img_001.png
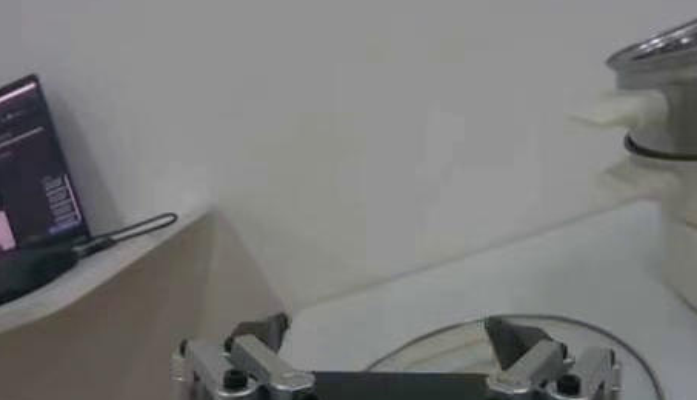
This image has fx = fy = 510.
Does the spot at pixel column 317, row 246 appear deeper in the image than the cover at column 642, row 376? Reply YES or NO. YES.
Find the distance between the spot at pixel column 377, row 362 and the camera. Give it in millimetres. 546
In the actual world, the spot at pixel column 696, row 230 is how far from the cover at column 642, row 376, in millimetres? 118
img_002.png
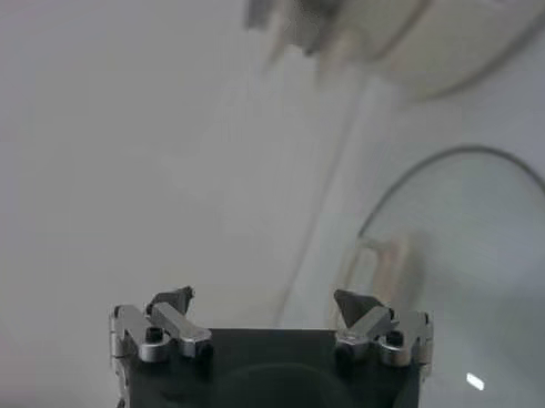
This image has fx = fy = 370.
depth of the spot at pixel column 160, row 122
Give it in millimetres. 602
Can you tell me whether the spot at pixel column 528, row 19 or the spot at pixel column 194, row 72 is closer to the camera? spot at pixel column 528, row 19
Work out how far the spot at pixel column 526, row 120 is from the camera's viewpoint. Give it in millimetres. 254
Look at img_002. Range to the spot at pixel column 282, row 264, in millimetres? 646
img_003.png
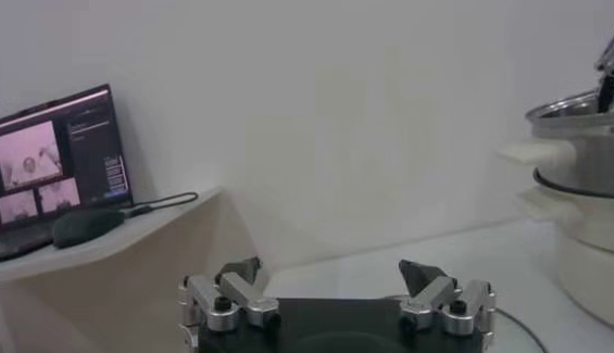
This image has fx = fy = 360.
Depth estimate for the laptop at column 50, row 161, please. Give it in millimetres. 772
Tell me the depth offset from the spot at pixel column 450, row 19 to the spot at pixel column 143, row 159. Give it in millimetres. 150
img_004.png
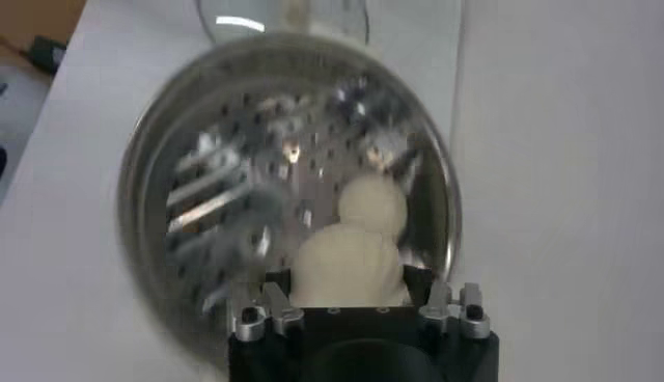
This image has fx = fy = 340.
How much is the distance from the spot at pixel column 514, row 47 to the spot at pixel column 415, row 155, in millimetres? 477
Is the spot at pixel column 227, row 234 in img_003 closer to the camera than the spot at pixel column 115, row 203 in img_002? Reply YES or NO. NO.
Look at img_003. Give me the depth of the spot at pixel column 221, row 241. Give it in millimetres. 767
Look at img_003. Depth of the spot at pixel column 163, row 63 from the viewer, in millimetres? 721
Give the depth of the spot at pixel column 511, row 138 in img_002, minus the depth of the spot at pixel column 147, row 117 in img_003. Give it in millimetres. -485
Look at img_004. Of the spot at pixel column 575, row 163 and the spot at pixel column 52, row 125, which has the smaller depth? spot at pixel column 52, row 125
